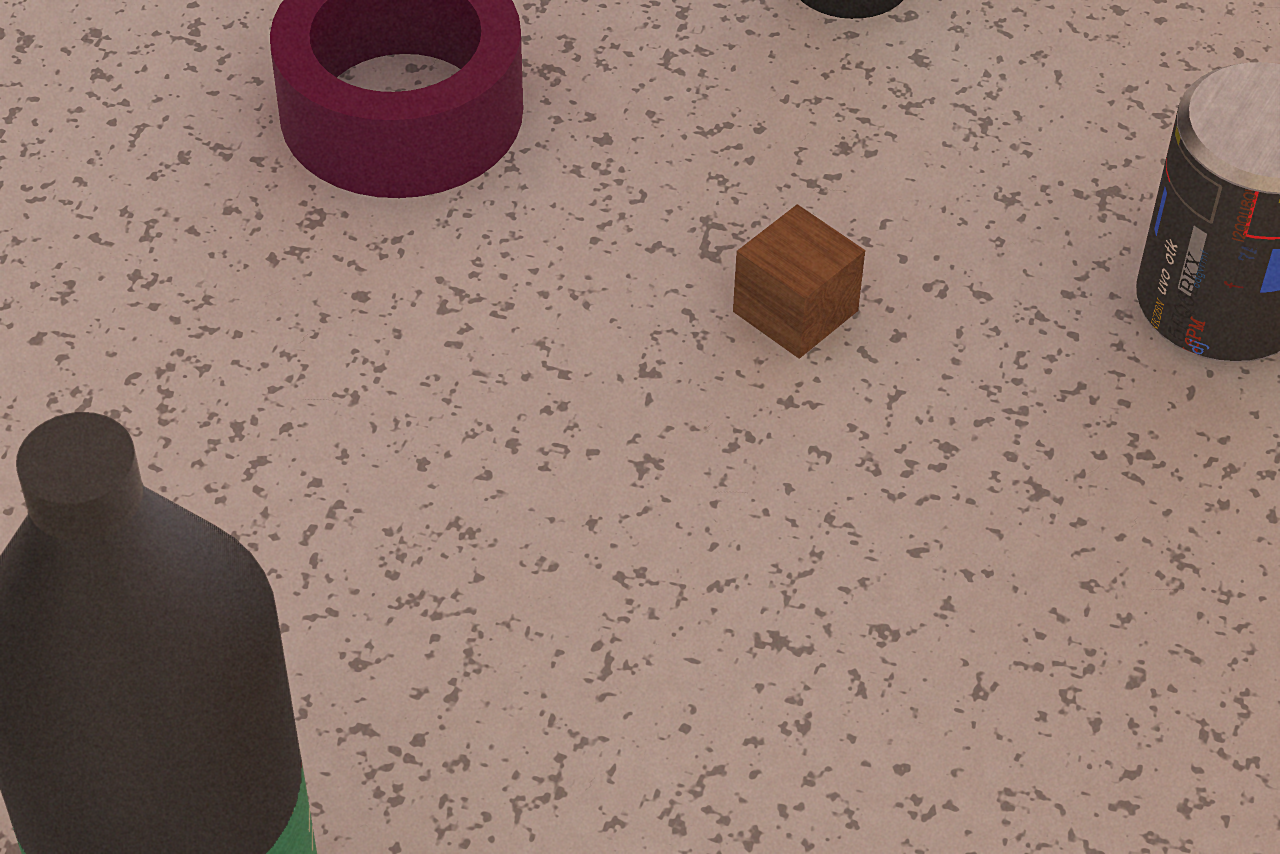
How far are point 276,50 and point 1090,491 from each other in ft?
1.321

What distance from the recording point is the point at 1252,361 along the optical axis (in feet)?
3.609

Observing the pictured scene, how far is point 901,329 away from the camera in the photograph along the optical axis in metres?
1.109

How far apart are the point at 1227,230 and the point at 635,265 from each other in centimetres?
25.4

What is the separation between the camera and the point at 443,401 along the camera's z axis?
1.080 metres

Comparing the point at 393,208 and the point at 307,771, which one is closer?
the point at 307,771

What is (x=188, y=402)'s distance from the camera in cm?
107.8

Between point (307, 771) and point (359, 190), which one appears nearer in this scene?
point (307, 771)

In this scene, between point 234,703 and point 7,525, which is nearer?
point 234,703

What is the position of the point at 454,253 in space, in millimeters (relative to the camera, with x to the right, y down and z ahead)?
(-81, -76, 1133)

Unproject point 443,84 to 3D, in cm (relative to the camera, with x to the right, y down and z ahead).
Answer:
(-8.6, -14.9, 113.1)

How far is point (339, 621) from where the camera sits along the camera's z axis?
1.010 metres

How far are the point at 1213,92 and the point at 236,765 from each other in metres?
0.522

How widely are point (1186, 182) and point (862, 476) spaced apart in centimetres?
17.5

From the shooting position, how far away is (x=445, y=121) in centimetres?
112.5

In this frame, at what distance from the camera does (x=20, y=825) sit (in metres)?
0.749

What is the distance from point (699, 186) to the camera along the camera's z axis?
116.1cm

